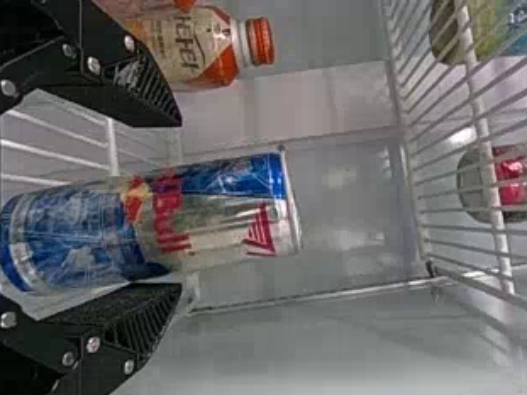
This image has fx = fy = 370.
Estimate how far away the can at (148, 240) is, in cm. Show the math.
True size ~ 4.6 cm
Endpoints: (138, 177), (154, 275)
Size in the image = sqrt((154 - 138)**2 + (275 - 177)**2) = 99 px
Depth = focal length * true size / size in the image = 370 * 4.6 / 99 = 17.2 cm
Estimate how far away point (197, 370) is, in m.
0.25
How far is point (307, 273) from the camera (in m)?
0.45
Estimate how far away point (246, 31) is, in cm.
30.0
